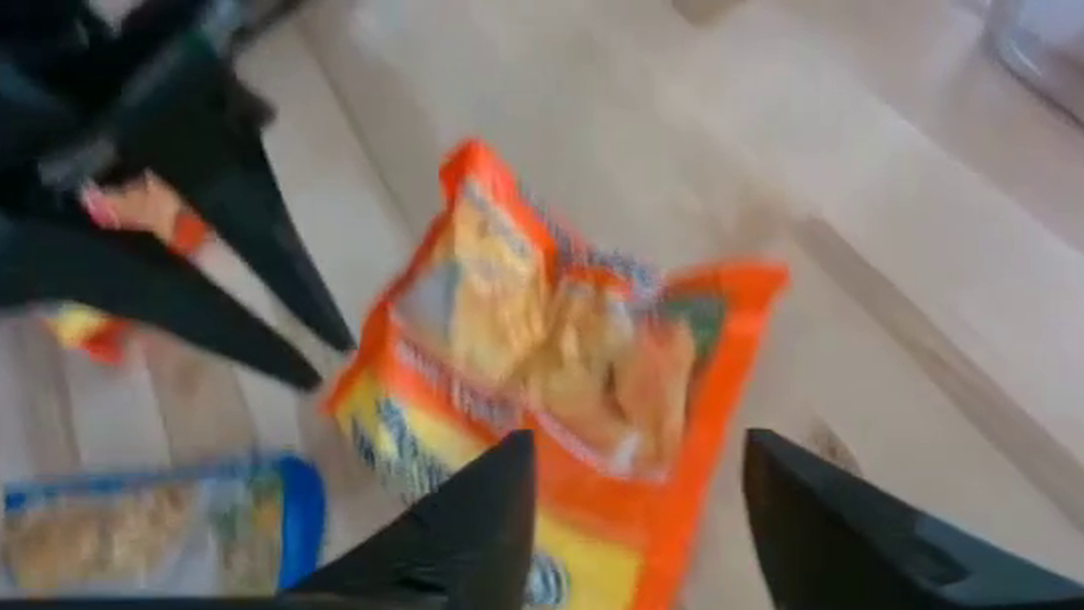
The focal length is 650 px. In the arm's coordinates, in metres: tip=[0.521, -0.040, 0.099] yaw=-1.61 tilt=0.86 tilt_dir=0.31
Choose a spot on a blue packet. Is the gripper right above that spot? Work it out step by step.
Blue packet: pixel (207, 529)
Spot straight below the gripper: (745, 545)
Error right in the image ≈ -0.171 m
Error up in the image ≈ 0.007 m
Image right, in the arm's axes = (cos(yaw), sin(yaw)) = (cos(-1.61), sin(-1.61)) = (-0.039, -0.999)
Image up, in the arm's axes = (-sin(yaw), cos(yaw)) = (0.999, -0.039)
Move = error right · image right + error up · image up = -0.171 · (-0.039, -0.999) + 0.007 · (0.999, -0.039) = (0.014, 0.171) m
Target = tip + move = (0.521, -0.040) + (0.014, 0.171) = (0.535, 0.131) m
Distance to move = √(0.014² + 0.171²) = 0.172 m
Lined up (within 0.02 m)? 0.172 ≥ 0.02, so no
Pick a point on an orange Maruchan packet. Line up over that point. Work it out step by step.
Orange Maruchan packet: pixel (533, 330)
Spot straight below the gripper: (745, 545)
Error right in the image ≈ -0.051 m
Error up in the image ≈ 0.059 m
Image right, in the arm's axes = (cos(yaw), sin(yaw)) = (cos(-1.61), sin(-1.61)) = (-0.039, -0.999)
Image up, in the arm's axes = (-sin(yaw), cos(yaw)) = (0.999, -0.039)
Move = error right · image right + error up · image up = -0.051 · (-0.039, -0.999) + 0.059 · (0.999, -0.039) = (0.061, 0.049) m
Target = tip + move = (0.521, -0.040) + (0.061, 0.049) = (0.582, 0.009) m
Distance to move = √(0.061² + 0.049²) = 0.078 m
Lined up before the move (within 0.02 m)? 0.078 ≥ 0.02, so no
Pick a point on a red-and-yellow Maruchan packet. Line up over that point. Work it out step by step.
Red-and-yellow Maruchan packet: pixel (141, 207)
Spot straight below the gripper: (745, 545)
Error right in the image ≈ -0.242 m
Error up in the image ≈ 0.149 m
Image right, in the arm's axes = (cos(yaw), sin(yaw)) = (cos(-1.61), sin(-1.61)) = (-0.039, -0.999)
Image up, in the arm's axes = (-sin(yaw), cos(yaw)) = (0.999, -0.039)
Move = error right · image right + error up · image up = -0.242 · (-0.039, -0.999) + 0.149 · (0.999, -0.039) = (0.158, 0.236) m
Target = tip + move = (0.521, -0.040) + (0.158, 0.236) = (0.679, 0.196) m
Distance to move = √(0.158² + 0.236²) = 0.284 m
Lined up before the move (within 0.02 m)? 0.284 ≥ 0.02, so no
